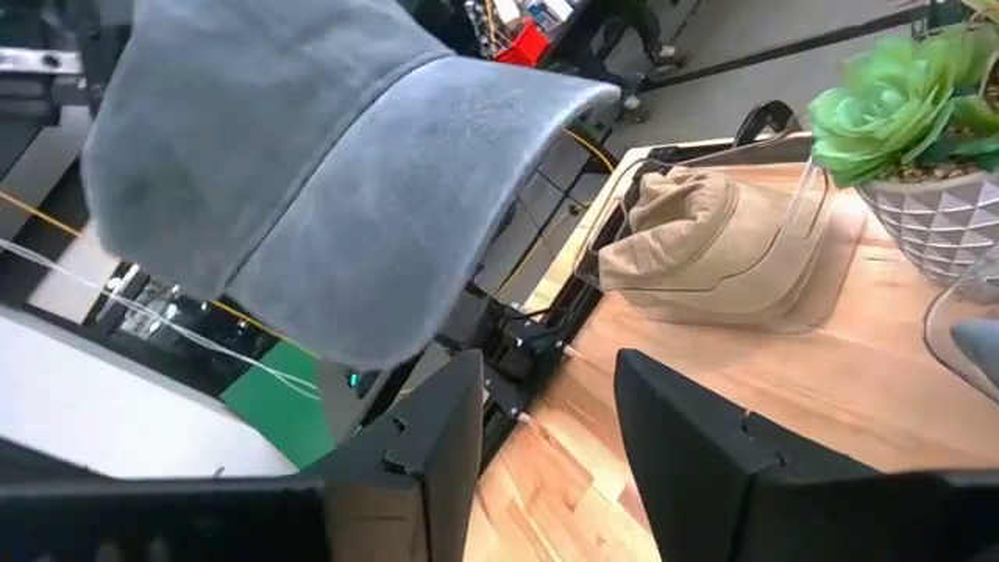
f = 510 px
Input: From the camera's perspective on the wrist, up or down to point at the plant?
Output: up
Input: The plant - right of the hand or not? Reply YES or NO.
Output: YES
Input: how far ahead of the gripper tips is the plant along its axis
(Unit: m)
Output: 0.194 m
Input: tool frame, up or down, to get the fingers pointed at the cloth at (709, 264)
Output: down
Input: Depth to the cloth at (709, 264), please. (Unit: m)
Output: 0.461 m
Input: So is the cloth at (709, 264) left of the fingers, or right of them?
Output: right
